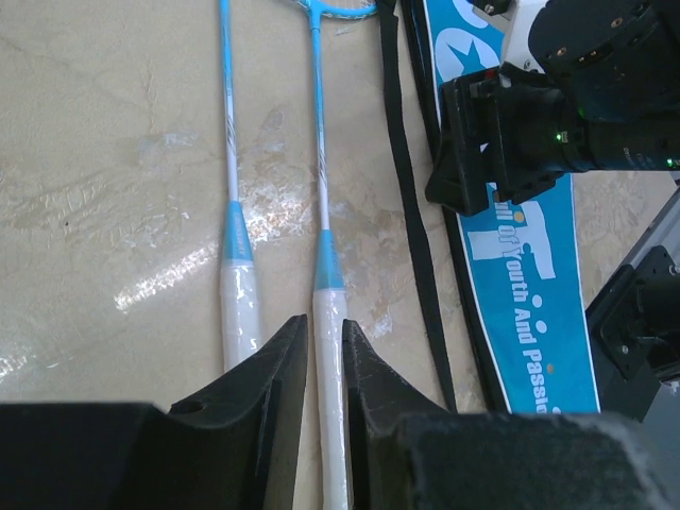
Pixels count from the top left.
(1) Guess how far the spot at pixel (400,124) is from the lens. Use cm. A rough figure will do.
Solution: 39 cm
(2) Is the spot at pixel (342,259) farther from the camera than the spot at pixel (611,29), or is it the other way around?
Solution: The spot at pixel (342,259)
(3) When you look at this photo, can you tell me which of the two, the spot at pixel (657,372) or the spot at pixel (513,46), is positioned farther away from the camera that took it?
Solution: The spot at pixel (657,372)
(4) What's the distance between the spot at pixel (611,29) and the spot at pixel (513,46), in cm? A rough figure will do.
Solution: 11 cm
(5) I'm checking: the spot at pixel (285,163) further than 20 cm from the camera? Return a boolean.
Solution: True
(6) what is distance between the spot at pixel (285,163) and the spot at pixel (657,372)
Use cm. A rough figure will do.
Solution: 49 cm
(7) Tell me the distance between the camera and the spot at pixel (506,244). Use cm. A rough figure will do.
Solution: 40 cm
